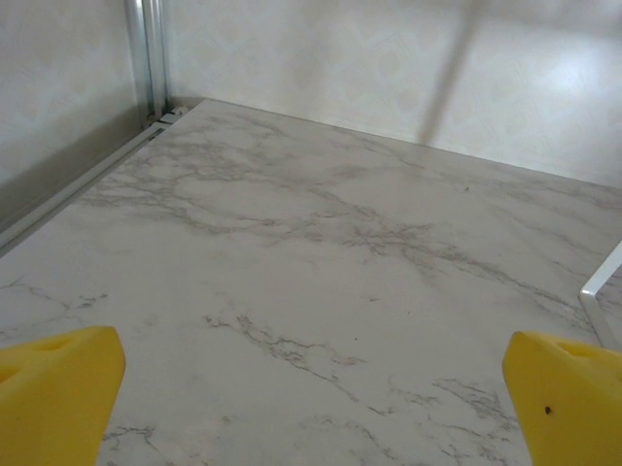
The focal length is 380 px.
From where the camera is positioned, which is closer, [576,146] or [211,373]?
[211,373]

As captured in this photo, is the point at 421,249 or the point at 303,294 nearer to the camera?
the point at 303,294

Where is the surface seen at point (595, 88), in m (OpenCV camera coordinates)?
(0.304, -0.152, 0.401)

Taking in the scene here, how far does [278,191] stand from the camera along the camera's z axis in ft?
1.152

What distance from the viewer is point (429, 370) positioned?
0.224m

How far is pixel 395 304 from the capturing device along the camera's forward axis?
0.860 feet

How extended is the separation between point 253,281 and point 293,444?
0.356ft

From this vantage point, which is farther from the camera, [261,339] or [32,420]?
[261,339]

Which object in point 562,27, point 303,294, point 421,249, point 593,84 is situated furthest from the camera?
point 593,84

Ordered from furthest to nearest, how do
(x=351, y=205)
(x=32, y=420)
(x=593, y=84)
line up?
(x=593, y=84), (x=351, y=205), (x=32, y=420)

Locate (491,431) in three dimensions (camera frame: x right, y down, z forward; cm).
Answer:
(9.7, 10.7, 20.1)

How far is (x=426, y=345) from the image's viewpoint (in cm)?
23.9

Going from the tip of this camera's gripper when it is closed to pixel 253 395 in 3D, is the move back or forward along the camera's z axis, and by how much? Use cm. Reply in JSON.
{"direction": "forward", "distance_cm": 10.3}

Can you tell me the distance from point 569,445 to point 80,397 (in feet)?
0.322

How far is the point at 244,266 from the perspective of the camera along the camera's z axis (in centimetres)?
27.0

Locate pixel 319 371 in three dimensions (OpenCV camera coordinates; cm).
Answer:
(0.5, 7.9, 21.4)

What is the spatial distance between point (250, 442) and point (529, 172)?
17.42 inches

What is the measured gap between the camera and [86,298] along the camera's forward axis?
230 mm

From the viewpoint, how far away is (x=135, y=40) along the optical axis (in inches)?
17.34

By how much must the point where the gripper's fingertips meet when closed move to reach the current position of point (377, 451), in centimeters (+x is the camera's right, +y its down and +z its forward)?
(3.2, 7.8, 8.9)

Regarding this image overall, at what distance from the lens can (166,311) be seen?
23.1 centimetres

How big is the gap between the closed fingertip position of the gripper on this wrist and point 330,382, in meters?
0.127

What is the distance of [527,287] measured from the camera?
0.295 metres

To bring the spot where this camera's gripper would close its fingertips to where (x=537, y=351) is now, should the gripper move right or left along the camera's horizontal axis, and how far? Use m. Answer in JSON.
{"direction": "right", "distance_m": 0.048}

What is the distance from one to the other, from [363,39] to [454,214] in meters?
0.220

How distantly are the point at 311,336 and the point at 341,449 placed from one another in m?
0.066

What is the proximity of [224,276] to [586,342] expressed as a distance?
9.93 inches
